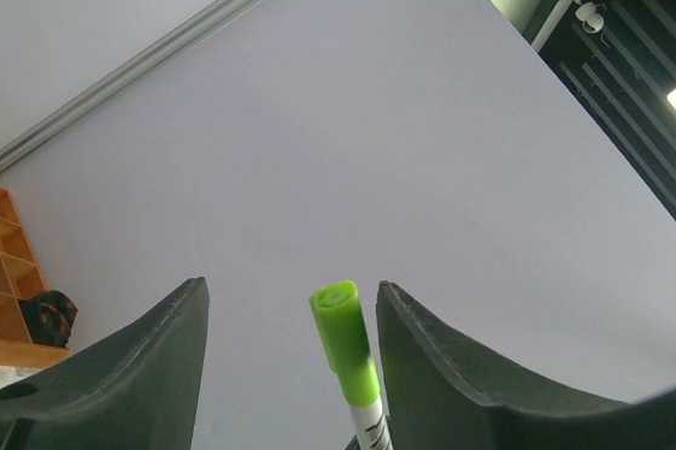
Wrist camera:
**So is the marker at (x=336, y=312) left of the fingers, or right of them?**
right

